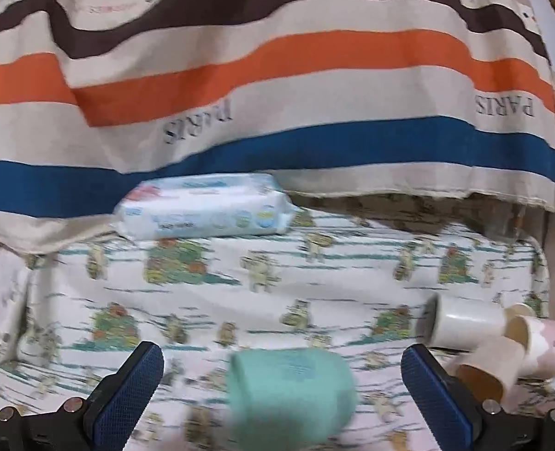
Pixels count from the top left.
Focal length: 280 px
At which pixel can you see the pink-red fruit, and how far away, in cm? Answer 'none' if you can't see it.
none
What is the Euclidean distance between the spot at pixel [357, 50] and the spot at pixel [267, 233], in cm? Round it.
Approximately 29 cm
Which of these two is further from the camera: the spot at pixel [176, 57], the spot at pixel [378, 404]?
The spot at pixel [176, 57]
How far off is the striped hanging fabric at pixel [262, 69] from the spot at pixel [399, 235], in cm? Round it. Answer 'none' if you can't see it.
Approximately 30 cm
